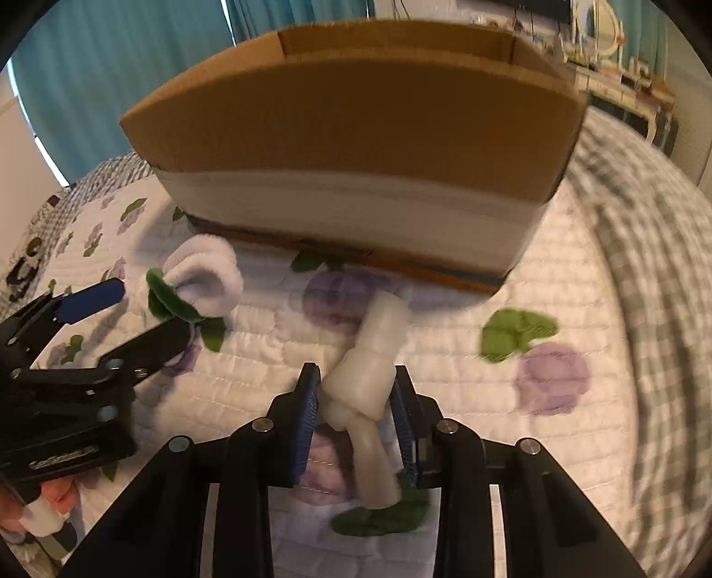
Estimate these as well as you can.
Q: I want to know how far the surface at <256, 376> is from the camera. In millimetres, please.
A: Approximately 132 millimetres.
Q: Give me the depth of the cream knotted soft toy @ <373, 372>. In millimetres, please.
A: Approximately 106 millimetres.
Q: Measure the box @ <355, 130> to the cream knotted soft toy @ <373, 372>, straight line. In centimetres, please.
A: Approximately 8.7 centimetres.
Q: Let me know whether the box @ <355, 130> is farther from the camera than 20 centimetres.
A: No.
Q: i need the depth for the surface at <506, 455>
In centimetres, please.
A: Approximately 6.3 centimetres.
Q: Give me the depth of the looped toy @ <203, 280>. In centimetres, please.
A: Approximately 11.7 centimetres.
